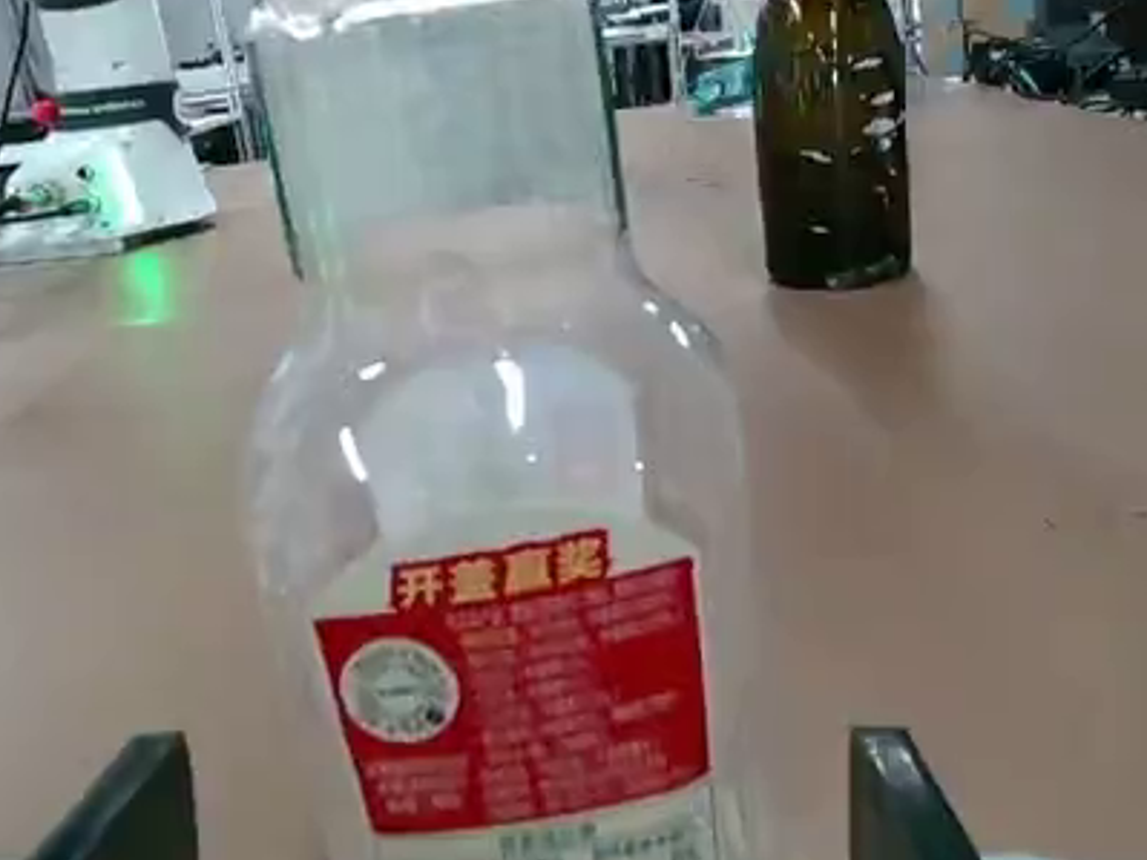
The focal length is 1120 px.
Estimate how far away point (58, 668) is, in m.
0.337
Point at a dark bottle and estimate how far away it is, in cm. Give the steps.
Location: (829, 50)
Edges: (763, 13), (889, 8)
Apparent span = sqrt((889 - 763)**2 + (13 - 8)**2) = 126 px
Real span ~ 6.9 cm
Depth = focal length * real span / apparent span = 1120 * 6.9 / 126 = 61.3 cm
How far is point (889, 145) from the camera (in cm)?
61.8
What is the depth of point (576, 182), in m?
0.123
